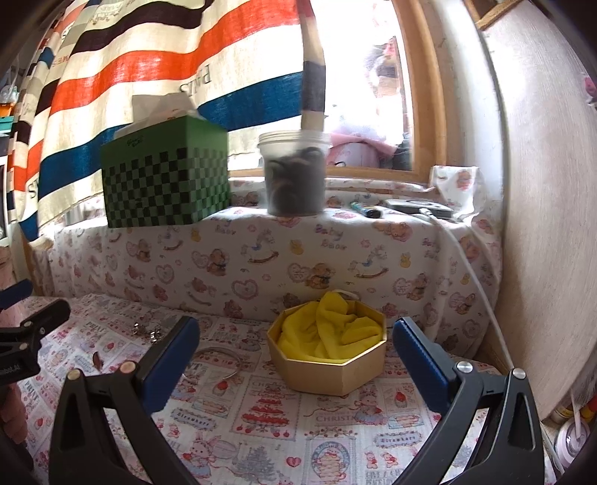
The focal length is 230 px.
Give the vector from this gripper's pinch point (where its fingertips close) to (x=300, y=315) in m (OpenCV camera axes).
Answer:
(0.003, 0.039, 0.136)

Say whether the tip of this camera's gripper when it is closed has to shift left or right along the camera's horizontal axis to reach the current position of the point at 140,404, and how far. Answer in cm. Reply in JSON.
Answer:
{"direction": "left", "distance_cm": 4.8}

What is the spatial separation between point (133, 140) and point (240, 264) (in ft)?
0.74

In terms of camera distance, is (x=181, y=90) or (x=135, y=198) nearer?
(x=135, y=198)

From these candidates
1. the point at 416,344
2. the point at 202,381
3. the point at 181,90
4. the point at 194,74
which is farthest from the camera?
the point at 181,90

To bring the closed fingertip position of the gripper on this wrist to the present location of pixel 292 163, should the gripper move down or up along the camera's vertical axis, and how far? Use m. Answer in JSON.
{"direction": "up", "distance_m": 0.139}

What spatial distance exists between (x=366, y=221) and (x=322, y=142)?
107 mm

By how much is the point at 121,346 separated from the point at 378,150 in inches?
22.00

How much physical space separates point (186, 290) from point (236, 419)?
0.21 meters

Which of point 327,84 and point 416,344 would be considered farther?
point 327,84

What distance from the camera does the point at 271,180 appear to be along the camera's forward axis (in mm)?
269

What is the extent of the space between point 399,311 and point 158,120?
0.41 meters

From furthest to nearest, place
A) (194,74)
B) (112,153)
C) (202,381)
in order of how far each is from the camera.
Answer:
(194,74)
(112,153)
(202,381)

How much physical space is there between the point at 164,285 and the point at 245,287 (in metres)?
0.14

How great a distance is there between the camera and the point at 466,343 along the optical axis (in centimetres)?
26.8

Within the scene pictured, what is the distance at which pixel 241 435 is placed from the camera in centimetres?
13.5

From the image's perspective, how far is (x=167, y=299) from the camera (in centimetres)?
31.7

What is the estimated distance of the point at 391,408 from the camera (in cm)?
15.9

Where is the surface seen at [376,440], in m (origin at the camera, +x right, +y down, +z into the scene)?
(0.063, 0.150, 0.127)

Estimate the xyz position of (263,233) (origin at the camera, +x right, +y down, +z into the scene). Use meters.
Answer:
(-0.040, -0.021, 0.266)

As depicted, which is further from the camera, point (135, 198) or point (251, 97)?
point (251, 97)

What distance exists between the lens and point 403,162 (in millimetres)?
402

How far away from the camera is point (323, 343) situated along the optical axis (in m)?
0.23

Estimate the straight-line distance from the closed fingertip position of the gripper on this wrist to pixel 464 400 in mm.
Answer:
99

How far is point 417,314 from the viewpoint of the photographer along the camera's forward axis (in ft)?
0.91

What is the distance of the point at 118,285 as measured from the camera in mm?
322

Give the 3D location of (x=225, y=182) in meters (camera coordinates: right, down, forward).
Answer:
(-0.113, -0.108, 0.337)
